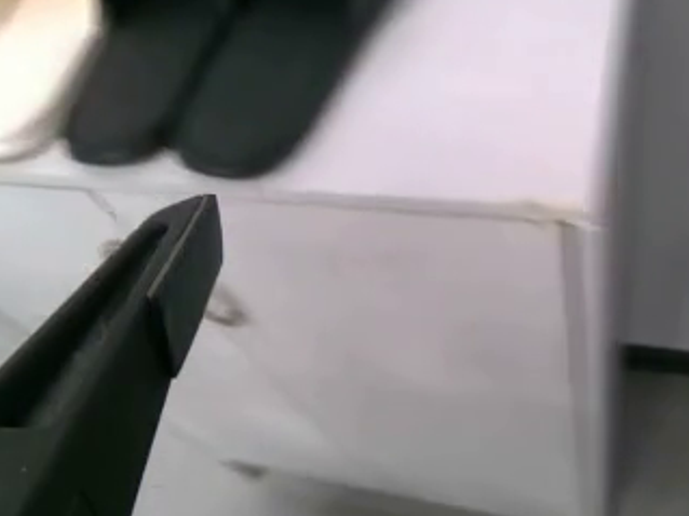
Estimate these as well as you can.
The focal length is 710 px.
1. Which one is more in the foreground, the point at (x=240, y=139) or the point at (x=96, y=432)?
the point at (x=96, y=432)
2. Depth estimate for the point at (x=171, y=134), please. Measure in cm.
42 cm
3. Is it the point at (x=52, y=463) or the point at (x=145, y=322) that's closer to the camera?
the point at (x=52, y=463)
